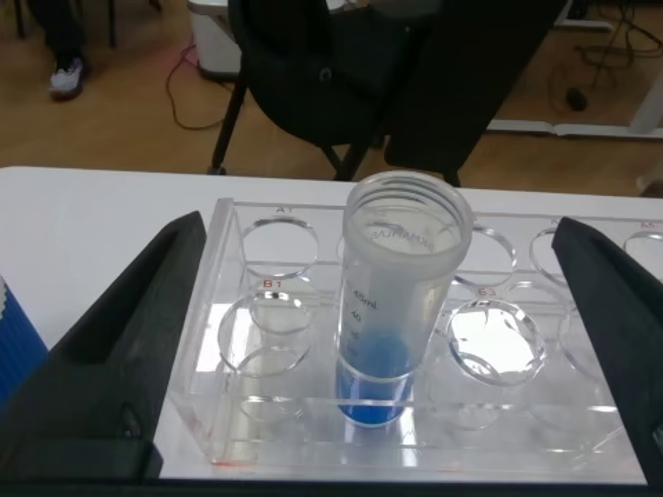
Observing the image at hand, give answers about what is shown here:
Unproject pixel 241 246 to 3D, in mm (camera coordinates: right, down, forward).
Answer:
(-36, -1, 178)

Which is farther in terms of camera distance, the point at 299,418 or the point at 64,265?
the point at 64,265

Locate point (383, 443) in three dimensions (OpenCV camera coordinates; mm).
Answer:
(21, 80, 182)

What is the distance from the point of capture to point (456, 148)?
0.80m

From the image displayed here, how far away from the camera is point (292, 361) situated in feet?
0.67

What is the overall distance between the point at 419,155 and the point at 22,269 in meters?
0.66

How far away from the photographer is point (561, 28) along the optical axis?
2.15 metres

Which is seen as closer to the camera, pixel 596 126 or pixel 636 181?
pixel 636 181

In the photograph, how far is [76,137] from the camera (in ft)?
4.89

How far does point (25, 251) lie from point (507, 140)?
154.9 centimetres

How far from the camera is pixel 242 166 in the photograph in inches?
54.98

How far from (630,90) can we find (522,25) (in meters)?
1.49

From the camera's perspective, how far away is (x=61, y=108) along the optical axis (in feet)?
5.26

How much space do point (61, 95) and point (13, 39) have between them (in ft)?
1.91

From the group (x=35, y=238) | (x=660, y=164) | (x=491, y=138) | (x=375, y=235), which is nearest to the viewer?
(x=375, y=235)

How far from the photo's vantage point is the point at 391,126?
73.6 centimetres

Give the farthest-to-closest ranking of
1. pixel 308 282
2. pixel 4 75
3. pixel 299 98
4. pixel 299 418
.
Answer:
pixel 4 75, pixel 299 98, pixel 308 282, pixel 299 418

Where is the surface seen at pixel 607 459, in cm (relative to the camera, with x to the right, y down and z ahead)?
(11.3, 8.6, 17.9)

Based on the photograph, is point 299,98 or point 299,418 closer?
point 299,418

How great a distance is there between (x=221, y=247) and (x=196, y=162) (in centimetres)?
133.5

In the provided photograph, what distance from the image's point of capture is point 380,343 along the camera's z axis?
0.388ft

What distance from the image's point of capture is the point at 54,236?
0.26 meters

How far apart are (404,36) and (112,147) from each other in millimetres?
1154
